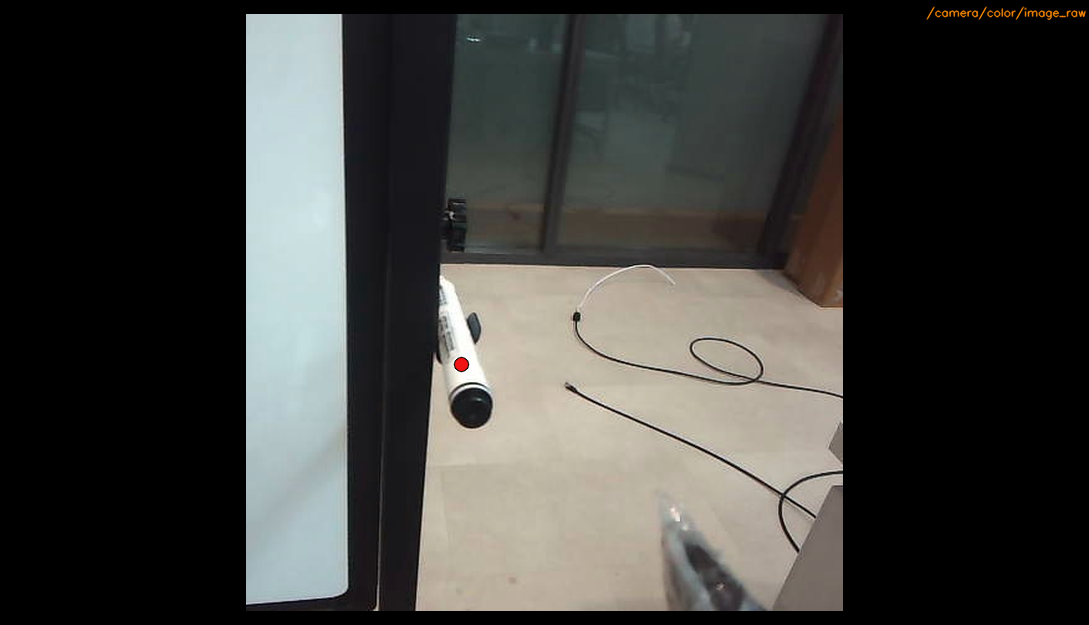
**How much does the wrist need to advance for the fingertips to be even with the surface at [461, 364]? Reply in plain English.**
Along the gripper's pointing direction, the surface at [461, 364] lies ahead of the fingertips by 0.109 meters.

